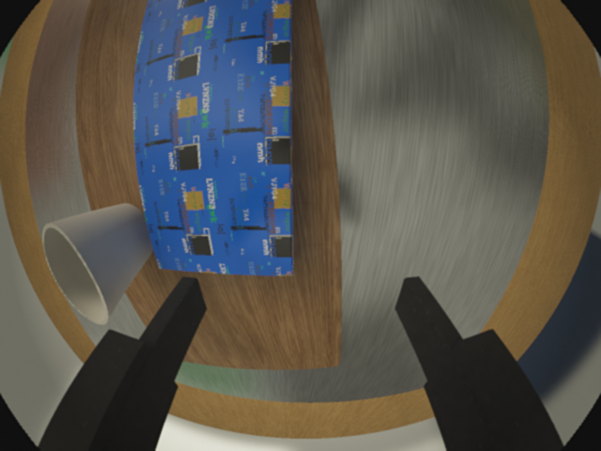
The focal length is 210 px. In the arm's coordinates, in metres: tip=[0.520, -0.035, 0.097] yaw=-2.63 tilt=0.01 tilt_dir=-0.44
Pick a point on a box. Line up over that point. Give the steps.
Box: at (216, 134)
Where the gripper would land: (301, 242)
Offset right in the image ≈ -0.049 m
Offset up in the image ≈ 0.079 m
Image right, in the arm's axes = (cos(yaw), sin(yaw)) = (cos(-2.63), sin(-2.63)) = (-0.872, -0.490)
Image up, in the arm's axes = (-sin(yaw), cos(yaw)) = (0.490, -0.872)
Move = offset right × image right + offset up × image up = -0.049 × (-0.872, -0.490) + 0.079 × (0.490, -0.872) = (0.081, -0.045) m
New position = tip + move = (0.520, -0.035) + (0.081, -0.045) = (0.601, -0.080) m
Distance to move = √(0.081² + (-0.045)²) = 0.093 m
Lined up to begin with (within 0.02 m)? 0.093 ≥ 0.02, so no
